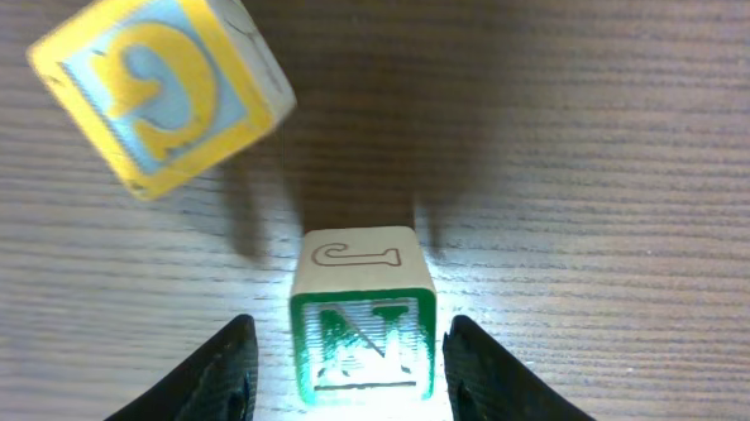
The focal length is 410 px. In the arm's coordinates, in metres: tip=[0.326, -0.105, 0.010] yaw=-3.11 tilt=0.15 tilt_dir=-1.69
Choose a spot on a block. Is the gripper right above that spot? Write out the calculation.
Block: pixel (158, 68)
Going straight down, the gripper lands at: (344, 338)
Error right in the image ≈ -0.030 m
Error up in the image ≈ 0.060 m
Image right, in the arm's axes = (cos(yaw), sin(yaw)) = (cos(-3.11), sin(-3.11)) = (-1.000, -0.032)
Image up, in the arm's axes = (-sin(yaw), cos(yaw)) = (0.032, -1.000)
Move = error right * image right + error up * image up = -0.030 * (-1.000, -0.032) + 0.060 * (0.032, -1.000) = (0.032, -0.059) m
Goal = tip + move = (0.326, -0.105) + (0.032, -0.059) = (0.358, -0.164) m
Distance to move = sqrt(0.032^2 + (-0.059)^2) = 0.067 m
Lined up (within 0.02 m)? 0.067 >= 0.02, so no
